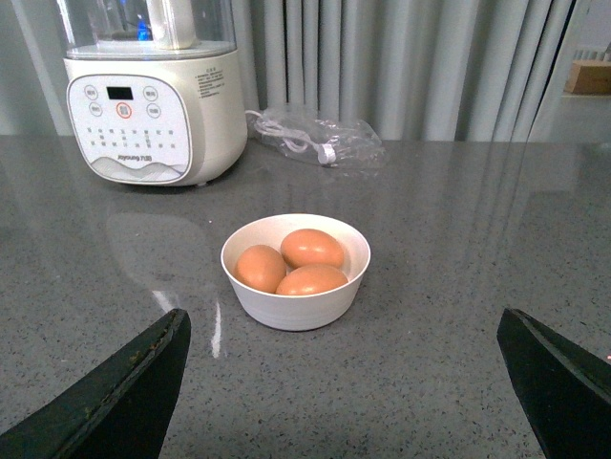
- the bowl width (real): 10.8 centimeters
